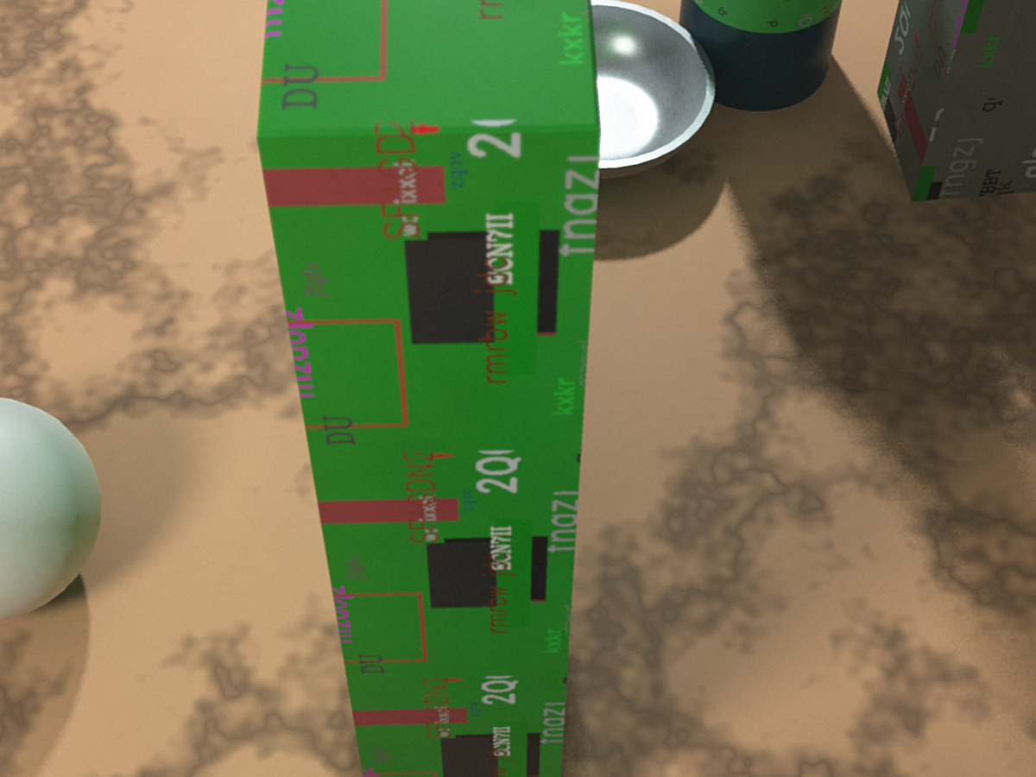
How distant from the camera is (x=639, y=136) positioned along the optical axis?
2.143ft

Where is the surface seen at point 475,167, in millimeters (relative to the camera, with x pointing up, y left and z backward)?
(34, 7, -271)

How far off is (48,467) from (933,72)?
32.4cm

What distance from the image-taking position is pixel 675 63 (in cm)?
66.0

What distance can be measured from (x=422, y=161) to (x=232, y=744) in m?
0.29

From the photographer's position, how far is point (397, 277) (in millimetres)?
292

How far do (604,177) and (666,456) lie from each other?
4.40 inches

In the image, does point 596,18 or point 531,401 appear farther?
point 596,18

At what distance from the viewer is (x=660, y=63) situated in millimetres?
665

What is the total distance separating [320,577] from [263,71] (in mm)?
298

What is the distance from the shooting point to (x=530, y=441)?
0.33 metres

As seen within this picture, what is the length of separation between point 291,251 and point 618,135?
0.38 m

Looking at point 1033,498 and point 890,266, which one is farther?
point 890,266

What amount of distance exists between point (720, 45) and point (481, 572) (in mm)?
330

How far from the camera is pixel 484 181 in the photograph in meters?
0.27

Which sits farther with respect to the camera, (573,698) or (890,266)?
(890,266)

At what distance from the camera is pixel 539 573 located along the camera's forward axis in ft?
1.23

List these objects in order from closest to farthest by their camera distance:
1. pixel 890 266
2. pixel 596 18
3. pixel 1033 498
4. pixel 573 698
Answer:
pixel 573 698 < pixel 1033 498 < pixel 890 266 < pixel 596 18

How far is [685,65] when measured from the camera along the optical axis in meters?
0.66

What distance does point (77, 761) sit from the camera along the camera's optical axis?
51.2 centimetres

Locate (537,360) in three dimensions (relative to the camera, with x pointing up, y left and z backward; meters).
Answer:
(0.005, -0.003, -0.312)

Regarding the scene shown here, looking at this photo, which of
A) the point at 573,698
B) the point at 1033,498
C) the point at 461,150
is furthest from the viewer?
the point at 1033,498

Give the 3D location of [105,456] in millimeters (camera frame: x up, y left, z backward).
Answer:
(-22, 135, -574)
